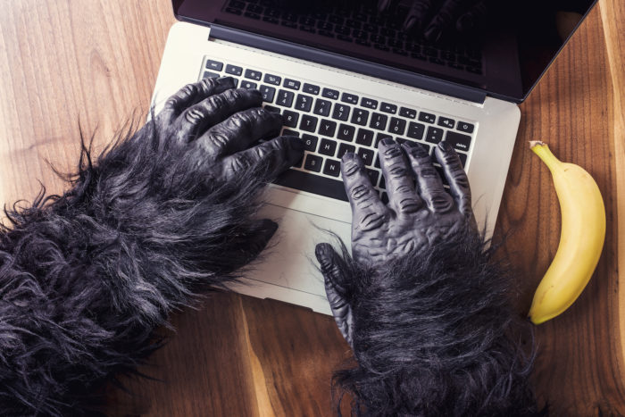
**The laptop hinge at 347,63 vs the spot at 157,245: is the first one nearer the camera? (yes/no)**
no

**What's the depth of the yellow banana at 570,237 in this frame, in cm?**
Roughly 57.0 cm from the viewpoint.

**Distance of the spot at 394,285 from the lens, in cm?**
51.6 cm from the camera.

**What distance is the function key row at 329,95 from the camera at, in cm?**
57.9 cm, roughly.

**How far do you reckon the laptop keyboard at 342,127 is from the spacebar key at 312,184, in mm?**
About 63 mm, straight-line.

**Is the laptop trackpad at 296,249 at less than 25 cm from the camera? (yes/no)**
no

